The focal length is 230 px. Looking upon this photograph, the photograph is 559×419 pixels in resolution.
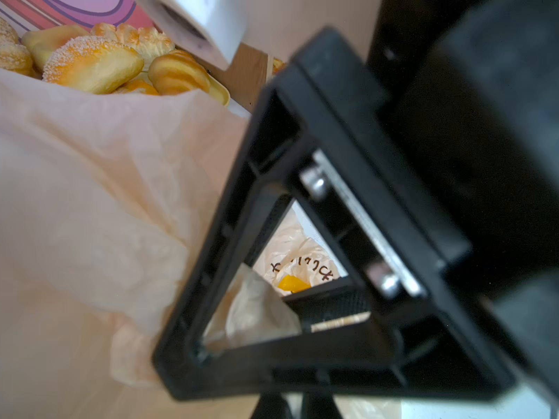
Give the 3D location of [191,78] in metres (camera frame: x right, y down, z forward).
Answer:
(-0.124, -0.176, 0.341)

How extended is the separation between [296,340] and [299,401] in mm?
23

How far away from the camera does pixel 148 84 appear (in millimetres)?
332

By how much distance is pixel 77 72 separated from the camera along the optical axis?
265 millimetres

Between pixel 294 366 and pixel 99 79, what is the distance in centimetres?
35.0

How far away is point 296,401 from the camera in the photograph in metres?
0.066

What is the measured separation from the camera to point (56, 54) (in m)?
0.263

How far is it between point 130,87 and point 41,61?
0.108 metres

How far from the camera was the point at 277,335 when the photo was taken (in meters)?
0.090

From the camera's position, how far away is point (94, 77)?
0.275 meters

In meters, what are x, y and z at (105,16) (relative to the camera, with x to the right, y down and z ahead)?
(-0.270, -0.281, 0.379)

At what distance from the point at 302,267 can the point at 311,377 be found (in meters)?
0.135

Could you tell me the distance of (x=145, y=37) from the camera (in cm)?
36.3

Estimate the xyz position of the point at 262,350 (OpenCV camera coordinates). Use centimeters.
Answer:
(-0.4, 3.4, 6.1)

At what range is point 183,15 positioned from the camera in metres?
0.074

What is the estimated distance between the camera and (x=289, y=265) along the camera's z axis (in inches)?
7.67
